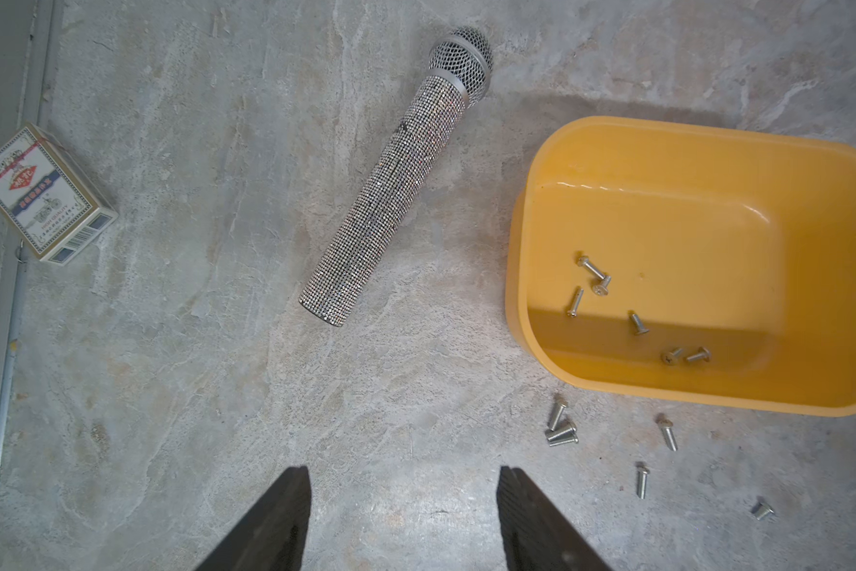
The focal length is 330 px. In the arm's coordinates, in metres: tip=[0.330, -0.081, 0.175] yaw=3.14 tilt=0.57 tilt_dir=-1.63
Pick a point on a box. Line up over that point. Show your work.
Box: pixel (32, 178)
Spot straight below the gripper: (399, 383)
Offset right in the picture ≈ -0.279 m
Offset up in the picture ≈ 0.151 m
Picture right, in the arm's axes = (cos(yaw), sin(yaw)) = (cos(3.14), sin(3.14)) = (-1.000, 0.002)
Picture up, in the arm's axes = (-sin(yaw), cos(yaw)) = (-0.002, -1.000)
Move = offset right × picture right + offset up × picture up = -0.279 × (-1.000, 0.002) + 0.151 × (-0.002, -1.000) = (0.279, -0.152) m
New position = tip + move = (0.330, -0.081) + (0.279, -0.152) = (0.609, -0.233) m
Distance to move = √(0.279² + (-0.152)²) = 0.318 m
Lined up before moving (within 0.02 m)? 0.318 ≥ 0.02, so no
